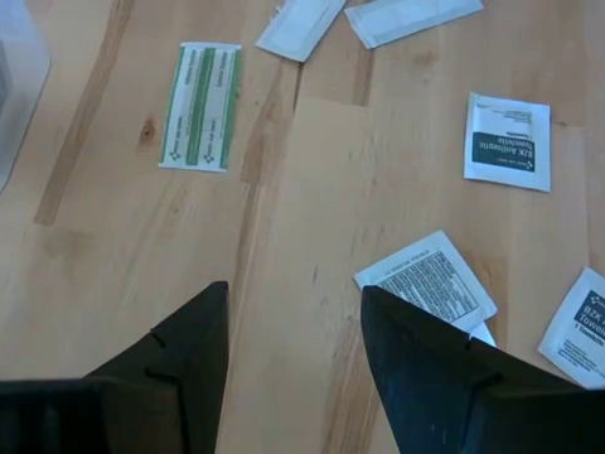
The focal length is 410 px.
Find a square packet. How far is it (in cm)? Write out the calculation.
Pixel: (507, 143)
Opposite edges: (466, 135), (549, 149)
Span in pixels = √((549 − 466)² + (149 − 135)²) = 84 px
True span ≈ 5.0 cm
Depth = focal length × true span / span in pixels = 410 × 5.0 / 84 = 24.4 cm
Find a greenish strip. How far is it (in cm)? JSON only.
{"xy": [207, 62], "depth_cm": 25.8}
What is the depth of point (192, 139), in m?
0.24
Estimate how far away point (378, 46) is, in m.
0.26
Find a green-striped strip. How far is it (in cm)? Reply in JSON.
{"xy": [238, 52], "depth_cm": 26.0}
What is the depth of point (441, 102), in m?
0.25
